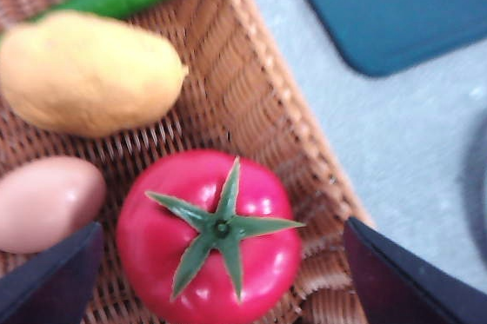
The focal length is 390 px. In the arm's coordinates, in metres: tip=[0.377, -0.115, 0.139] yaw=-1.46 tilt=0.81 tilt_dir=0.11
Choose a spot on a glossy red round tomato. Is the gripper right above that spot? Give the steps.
Glossy red round tomato: at (210, 240)
Where the gripper would land: (227, 248)
Offset right in the picture ≈ -0.007 m
Offset up in the picture ≈ 0.004 m
Picture right, in the arm's axes = (cos(yaw), sin(yaw)) = (cos(-1.46), sin(-1.46)) = (0.111, -0.994)
Picture up, in the arm's axes = (-sin(yaw), cos(yaw)) = (0.994, 0.111)
Move = offset right × picture right + offset up × picture up = -0.007 × (0.111, -0.994) + 0.004 × (0.994, 0.111) = (0.003, 0.007) m
Goal = tip + move = (0.377, -0.115) + (0.003, 0.007) = (0.380, -0.108) m
Length of the move = √(0.003² + 0.007²) = 0.008 m
Lined up (within 0.02 m)? 0.008 < 0.02, so yes
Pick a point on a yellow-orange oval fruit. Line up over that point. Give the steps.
Yellow-orange oval fruit: at (87, 72)
Where the gripper would land: (227, 248)
Offset right in the picture ≈ -0.068 m
Offset up in the picture ≈ 0.085 m
Picture right, in the arm's axes = (cos(yaw), sin(yaw)) = (cos(-1.46), sin(-1.46)) = (0.111, -0.994)
Picture up, in the arm's axes = (-sin(yaw), cos(yaw)) = (0.994, 0.111)
Move = offset right × picture right + offset up × picture up = -0.068 × (0.111, -0.994) + 0.085 × (0.994, 0.111) = (0.077, 0.077) m
Goal = tip + move = (0.377, -0.115) + (0.077, 0.077) = (0.454, -0.038) m
Length of the move = √(0.077² + 0.077²) = 0.109 m
Lined up before the move (within 0.02 m)? 0.109 ≥ 0.02, so no
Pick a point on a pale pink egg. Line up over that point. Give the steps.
Pale pink egg: at (40, 203)
Where the gripper would land: (227, 248)
Offset right in the picture ≈ -0.089 m
Offset up in the picture ≈ 0.027 m
Picture right, in the arm's axes = (cos(yaw), sin(yaw)) = (cos(-1.46), sin(-1.46)) = (0.111, -0.994)
Picture up, in the arm's axes = (-sin(yaw), cos(yaw)) = (0.994, 0.111)
Move = offset right × picture right + offset up × picture up = -0.089 × (0.111, -0.994) + 0.027 × (0.994, 0.111) = (0.017, 0.091) m
Goal = tip + move = (0.377, -0.115) + (0.017, 0.091) = (0.394, -0.024) m
Length of the move = √(0.017² + 0.091²) = 0.093 m
Lined up before the move (within 0.02 m)? 0.093 ≥ 0.02, so no
